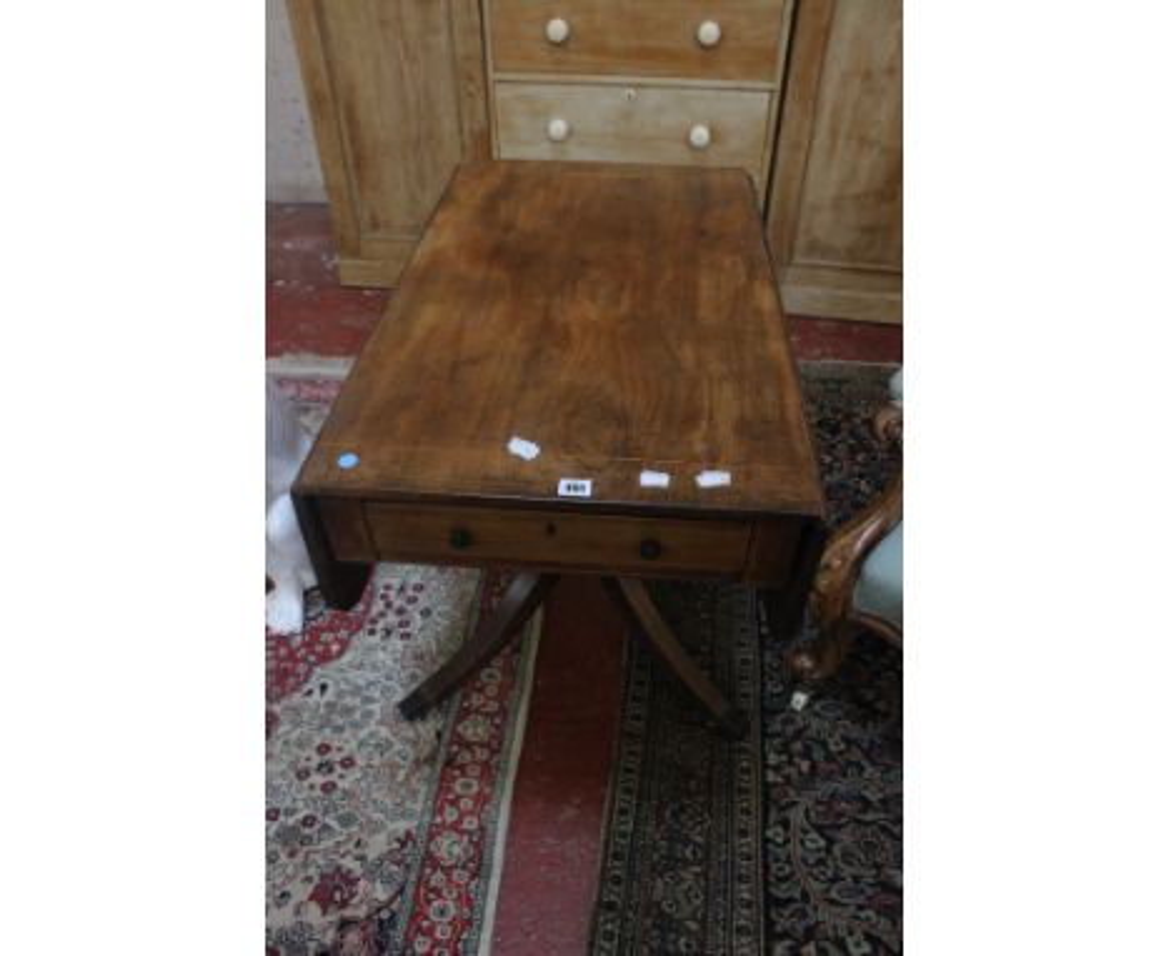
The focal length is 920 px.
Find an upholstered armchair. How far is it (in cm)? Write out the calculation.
Location: (859, 569)
Edge pixels: (826, 676), (902, 371)
Apparent span = sqrt((902 - 826)^2 + (676 - 371)^2) = 314 px
Real span ≈ 43.1 cm
Depth = focal length * real span / apparent span = 920 * 43.1 / 314 = 126.3 cm
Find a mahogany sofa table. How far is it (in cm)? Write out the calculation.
Location: (574, 404)
Edge pixels: (314, 564), (774, 284)
Apparent span = sqrt((774 - 314)^2 + (564 - 284)^2) = 539 px
Real span ≈ 64.9 cm
Depth = focal length * real span / apparent span = 920 * 64.9 / 539 = 110.8 cm
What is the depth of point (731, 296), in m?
1.28
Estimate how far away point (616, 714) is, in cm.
147.1
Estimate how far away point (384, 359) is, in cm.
116.0
